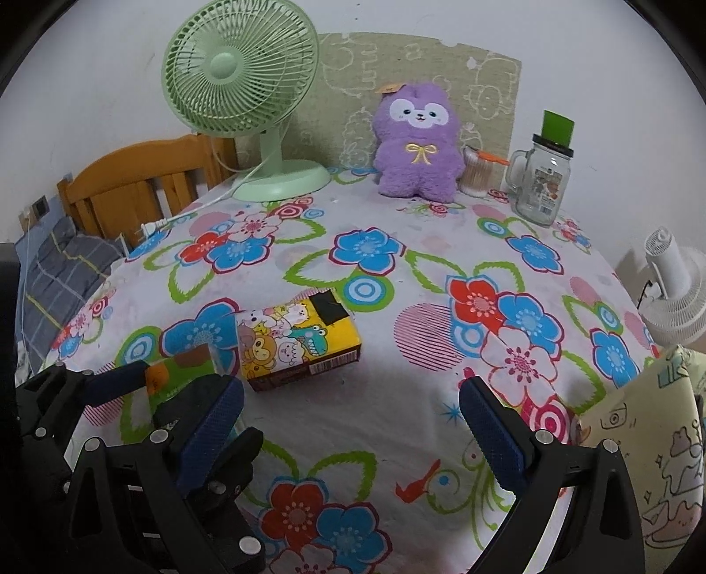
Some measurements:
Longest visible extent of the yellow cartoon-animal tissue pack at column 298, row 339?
74 mm
